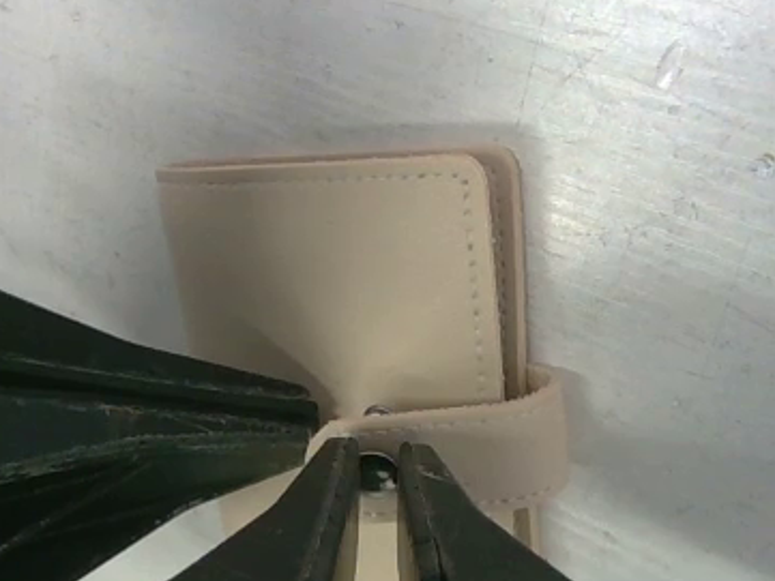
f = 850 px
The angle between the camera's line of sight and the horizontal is 56°.
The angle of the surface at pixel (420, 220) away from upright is 84°.
